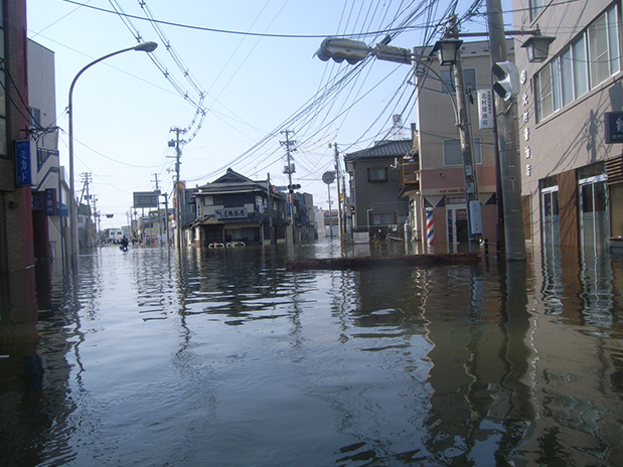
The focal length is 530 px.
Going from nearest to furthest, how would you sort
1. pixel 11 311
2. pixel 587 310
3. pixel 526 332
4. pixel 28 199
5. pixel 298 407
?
pixel 298 407, pixel 526 332, pixel 587 310, pixel 11 311, pixel 28 199

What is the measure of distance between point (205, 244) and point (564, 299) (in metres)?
54.5

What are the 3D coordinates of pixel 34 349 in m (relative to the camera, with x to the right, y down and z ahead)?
(-2.88, 1.21, 5.52)

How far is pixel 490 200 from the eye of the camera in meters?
30.7

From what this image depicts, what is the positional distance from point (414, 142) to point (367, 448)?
37334 millimetres

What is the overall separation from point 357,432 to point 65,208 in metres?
34.1

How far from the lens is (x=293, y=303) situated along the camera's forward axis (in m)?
8.37

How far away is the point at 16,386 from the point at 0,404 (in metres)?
0.43

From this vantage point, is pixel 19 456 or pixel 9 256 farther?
pixel 9 256

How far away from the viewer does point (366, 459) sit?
108 inches

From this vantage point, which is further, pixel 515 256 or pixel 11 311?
pixel 515 256

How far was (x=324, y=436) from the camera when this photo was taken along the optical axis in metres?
3.04

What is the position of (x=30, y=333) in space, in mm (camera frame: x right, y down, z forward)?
(-3414, 1218, 6438)

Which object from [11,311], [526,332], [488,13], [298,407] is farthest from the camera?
[488,13]

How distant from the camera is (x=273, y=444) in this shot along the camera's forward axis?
295 cm

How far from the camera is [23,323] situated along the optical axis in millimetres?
7195

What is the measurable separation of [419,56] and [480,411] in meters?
13.3

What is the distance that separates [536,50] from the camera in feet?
44.7

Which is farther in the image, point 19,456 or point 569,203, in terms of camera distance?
point 569,203

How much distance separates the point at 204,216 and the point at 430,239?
37155mm

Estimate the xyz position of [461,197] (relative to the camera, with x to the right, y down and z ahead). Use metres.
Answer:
(8.65, -2.06, 30.39)

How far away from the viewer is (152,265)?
22.0m

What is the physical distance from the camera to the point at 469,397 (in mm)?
3522
